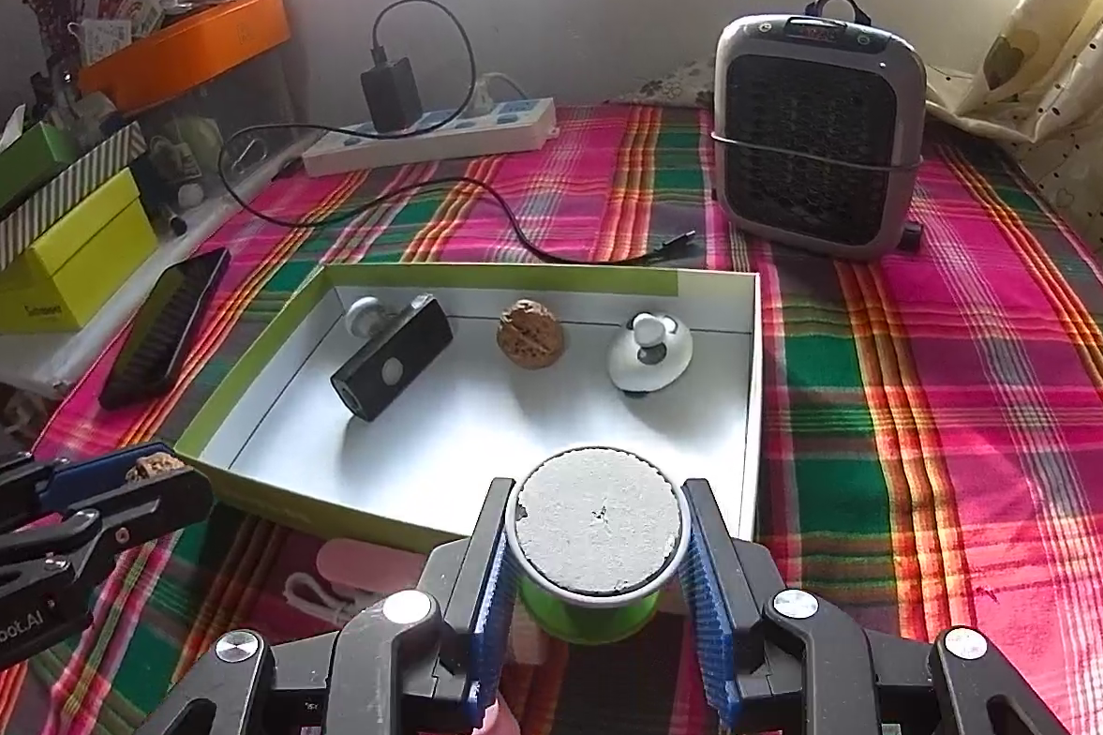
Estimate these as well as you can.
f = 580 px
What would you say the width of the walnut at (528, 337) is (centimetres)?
3.2 centimetres
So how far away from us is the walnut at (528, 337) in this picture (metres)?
0.257 metres
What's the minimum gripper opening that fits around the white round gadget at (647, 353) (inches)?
1.5 inches
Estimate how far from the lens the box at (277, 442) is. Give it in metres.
0.251 metres
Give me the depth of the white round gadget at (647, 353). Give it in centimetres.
24.2 centimetres
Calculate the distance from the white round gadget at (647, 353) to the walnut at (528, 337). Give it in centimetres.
5.4 centimetres
